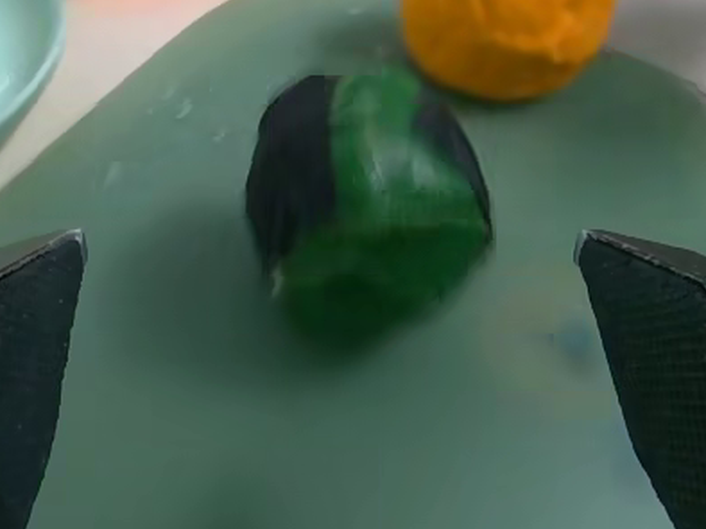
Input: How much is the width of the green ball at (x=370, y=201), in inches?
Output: About 2.0 inches, judging by the image.
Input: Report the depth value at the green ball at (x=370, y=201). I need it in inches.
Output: About 5.4 inches.
